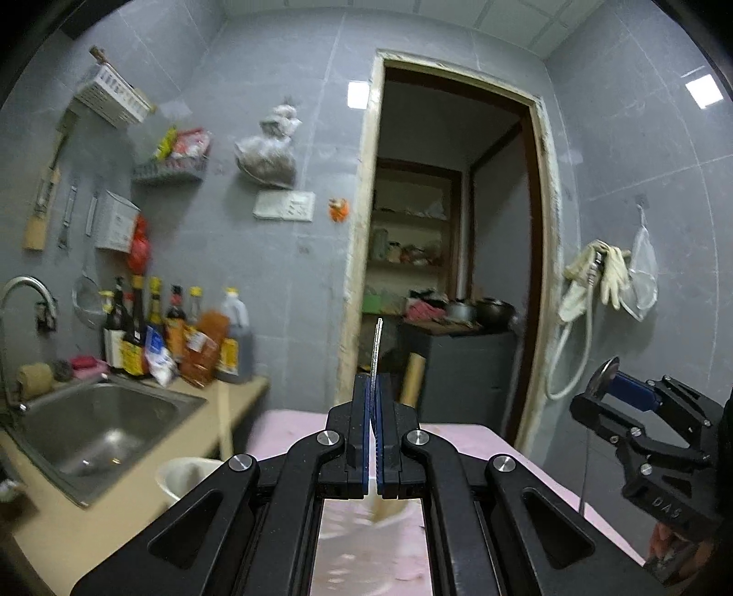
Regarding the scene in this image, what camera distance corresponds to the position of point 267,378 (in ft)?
2.540

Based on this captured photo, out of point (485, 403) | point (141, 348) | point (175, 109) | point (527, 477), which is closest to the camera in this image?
point (527, 477)

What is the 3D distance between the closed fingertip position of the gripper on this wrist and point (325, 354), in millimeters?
684

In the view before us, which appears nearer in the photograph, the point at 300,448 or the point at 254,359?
the point at 300,448

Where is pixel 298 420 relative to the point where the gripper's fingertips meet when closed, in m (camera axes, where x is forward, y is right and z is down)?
(0.385, -0.137, 0.184)

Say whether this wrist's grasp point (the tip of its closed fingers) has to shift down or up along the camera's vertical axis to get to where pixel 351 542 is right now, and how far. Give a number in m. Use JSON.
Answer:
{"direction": "down", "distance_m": 0.221}

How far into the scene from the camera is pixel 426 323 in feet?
4.772

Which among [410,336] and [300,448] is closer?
[300,448]

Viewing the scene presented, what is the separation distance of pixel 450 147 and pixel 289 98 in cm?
162.4

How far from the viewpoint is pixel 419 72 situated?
817mm

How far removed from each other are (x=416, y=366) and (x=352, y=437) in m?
0.132

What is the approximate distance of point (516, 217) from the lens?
4.364 ft

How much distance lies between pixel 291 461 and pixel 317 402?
0.784 m

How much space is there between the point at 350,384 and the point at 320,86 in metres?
1.006

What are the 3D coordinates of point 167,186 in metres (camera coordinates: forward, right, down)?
(0.708, -0.682, -0.417)

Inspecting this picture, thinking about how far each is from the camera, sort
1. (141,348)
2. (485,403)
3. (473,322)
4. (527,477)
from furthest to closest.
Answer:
1. (473,322)
2. (485,403)
3. (141,348)
4. (527,477)

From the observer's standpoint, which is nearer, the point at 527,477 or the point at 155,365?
the point at 527,477

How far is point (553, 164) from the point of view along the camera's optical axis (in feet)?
2.719

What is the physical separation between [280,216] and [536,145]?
1.057 metres

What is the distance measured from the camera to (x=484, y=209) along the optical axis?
1741mm

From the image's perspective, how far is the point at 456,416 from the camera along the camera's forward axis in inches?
48.61

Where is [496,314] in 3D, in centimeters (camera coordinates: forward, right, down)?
(129.4, 63.5, 2.6)

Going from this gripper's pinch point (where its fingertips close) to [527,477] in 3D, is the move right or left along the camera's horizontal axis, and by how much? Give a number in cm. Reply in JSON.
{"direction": "right", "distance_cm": 4.3}

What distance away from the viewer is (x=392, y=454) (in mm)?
78

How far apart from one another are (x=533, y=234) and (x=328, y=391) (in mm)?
962

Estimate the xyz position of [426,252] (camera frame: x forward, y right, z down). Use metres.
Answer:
(2.152, 0.457, -0.445)

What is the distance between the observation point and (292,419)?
513 mm
